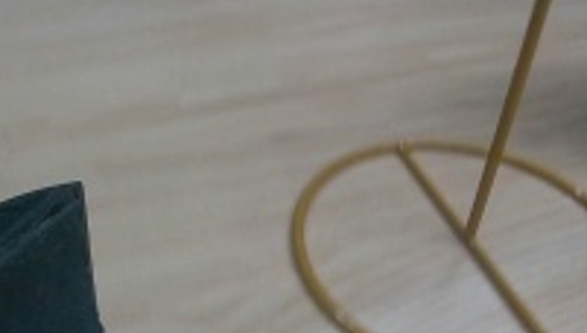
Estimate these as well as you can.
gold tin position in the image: No gold tin in this image.
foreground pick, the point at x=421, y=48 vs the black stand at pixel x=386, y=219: Not in frame.
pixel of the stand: x=474, y=267
